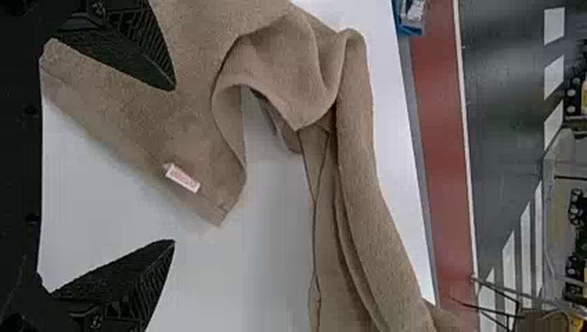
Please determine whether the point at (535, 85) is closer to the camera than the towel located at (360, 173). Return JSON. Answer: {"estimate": false}
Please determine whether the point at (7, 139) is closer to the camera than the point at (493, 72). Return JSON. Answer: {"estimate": true}
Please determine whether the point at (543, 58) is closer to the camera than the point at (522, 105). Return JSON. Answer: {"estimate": false}
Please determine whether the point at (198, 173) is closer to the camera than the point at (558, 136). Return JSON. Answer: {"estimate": true}
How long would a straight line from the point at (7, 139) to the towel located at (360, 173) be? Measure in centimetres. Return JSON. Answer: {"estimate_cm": 26}
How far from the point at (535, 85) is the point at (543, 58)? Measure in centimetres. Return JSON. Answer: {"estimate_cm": 71}
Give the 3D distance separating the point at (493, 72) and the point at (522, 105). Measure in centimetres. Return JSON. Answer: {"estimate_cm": 134}
